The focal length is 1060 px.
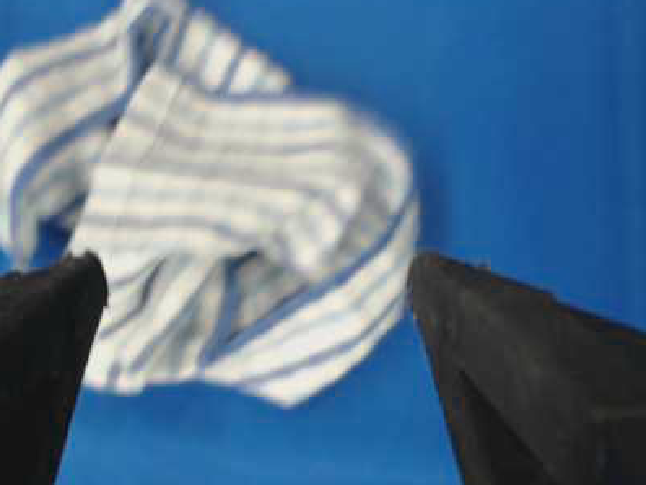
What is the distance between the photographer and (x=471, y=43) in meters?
0.485

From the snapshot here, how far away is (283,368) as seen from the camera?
440 millimetres

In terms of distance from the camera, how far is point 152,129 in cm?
44.1

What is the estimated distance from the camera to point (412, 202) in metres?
0.458

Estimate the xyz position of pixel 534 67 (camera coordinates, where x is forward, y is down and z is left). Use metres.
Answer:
(0.488, -0.080, -0.097)

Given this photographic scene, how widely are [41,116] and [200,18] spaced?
0.267 feet

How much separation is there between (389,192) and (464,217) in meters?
0.041

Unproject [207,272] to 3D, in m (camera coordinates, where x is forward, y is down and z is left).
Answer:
(0.430, 0.012, 0.047)

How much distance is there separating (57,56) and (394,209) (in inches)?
6.21

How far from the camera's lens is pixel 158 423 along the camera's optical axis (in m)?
0.433

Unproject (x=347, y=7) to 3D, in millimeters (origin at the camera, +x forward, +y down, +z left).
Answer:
(477, -106, -11)

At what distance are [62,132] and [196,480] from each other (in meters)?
0.155

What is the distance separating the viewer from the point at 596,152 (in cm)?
48.6

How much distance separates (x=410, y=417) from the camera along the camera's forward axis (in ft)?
1.485

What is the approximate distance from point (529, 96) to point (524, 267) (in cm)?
7.9

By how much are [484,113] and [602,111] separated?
0.056m

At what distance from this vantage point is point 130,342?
0.424 m

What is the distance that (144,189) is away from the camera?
432 mm
